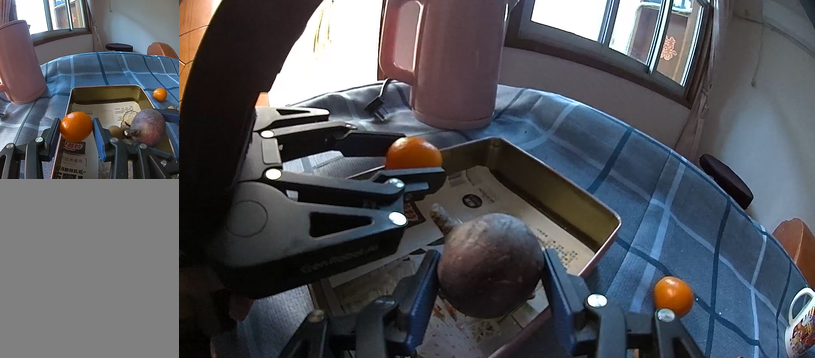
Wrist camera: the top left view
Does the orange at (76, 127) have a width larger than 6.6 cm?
nope
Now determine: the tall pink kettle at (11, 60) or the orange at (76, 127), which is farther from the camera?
The farther one is the tall pink kettle.
